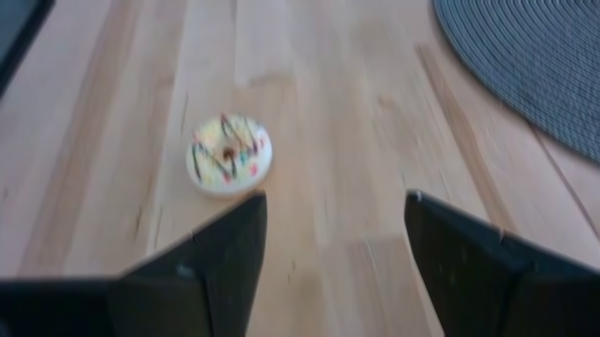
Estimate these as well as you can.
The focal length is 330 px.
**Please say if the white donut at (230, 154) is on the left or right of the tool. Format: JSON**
{"estimate": "left"}

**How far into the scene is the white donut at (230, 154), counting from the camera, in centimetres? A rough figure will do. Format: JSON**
{"estimate_cm": 18}

